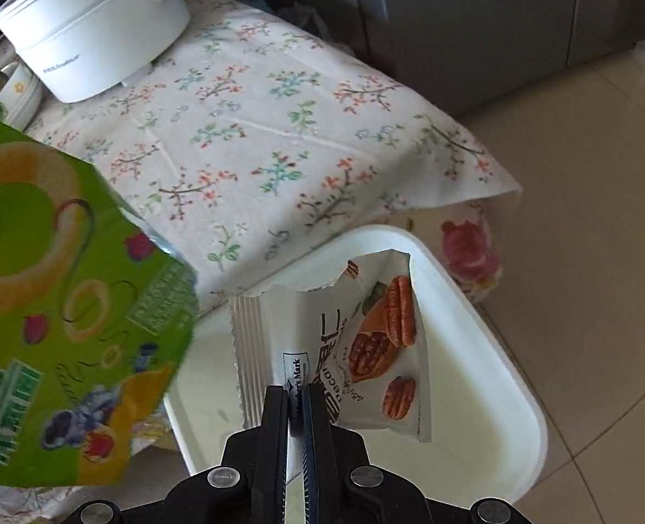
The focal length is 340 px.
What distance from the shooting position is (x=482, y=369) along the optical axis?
0.827 feet

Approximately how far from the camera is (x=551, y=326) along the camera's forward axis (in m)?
0.45

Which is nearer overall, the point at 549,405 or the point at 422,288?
the point at 422,288

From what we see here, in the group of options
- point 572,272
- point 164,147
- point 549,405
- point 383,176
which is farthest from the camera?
point 572,272

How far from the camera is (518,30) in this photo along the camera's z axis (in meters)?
0.52

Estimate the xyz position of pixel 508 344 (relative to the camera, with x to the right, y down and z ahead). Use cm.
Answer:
(24.2, 10.3, 46.0)

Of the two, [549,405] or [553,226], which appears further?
[553,226]

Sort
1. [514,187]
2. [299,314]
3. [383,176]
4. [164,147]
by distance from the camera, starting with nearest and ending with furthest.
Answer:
1. [299,314]
2. [383,176]
3. [514,187]
4. [164,147]

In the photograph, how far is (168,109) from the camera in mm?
359

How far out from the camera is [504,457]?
9.73 inches

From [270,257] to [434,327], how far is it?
0.505 feet

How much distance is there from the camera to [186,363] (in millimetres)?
294

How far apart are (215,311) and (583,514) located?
1.642 feet

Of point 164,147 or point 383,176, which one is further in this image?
point 164,147

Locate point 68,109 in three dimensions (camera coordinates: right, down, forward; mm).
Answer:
(-344, -218, 430)

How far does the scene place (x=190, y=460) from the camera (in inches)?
9.38

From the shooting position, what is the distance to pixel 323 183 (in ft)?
0.87

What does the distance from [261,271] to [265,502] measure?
0.21 m

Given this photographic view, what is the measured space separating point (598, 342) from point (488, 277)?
0.752 ft

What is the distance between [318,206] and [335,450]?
7.59 inches

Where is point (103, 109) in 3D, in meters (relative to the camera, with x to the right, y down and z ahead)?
(-0.264, -0.192, 0.401)

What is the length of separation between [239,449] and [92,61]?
1.524ft

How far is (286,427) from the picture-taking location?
0.09 meters
